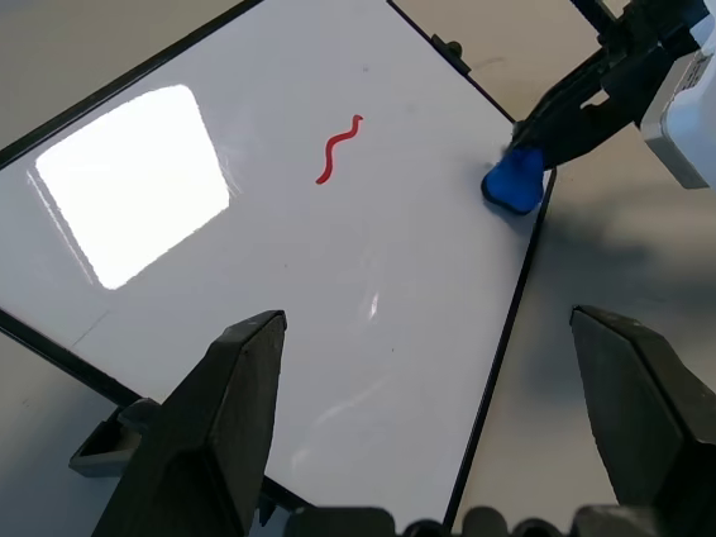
if the fingers only open to 6 cm, is the blue eraser too wide for them? Reply YES or NO.
=> NO
Hey, the place where the board seen at (172, 215) is: how would the blue eraser seen at (512, 184) have to move to get there, in the camera's left/right, up/down and forward/back?
=> 15.4 cm left / 3.9 cm down / 11.0 cm back
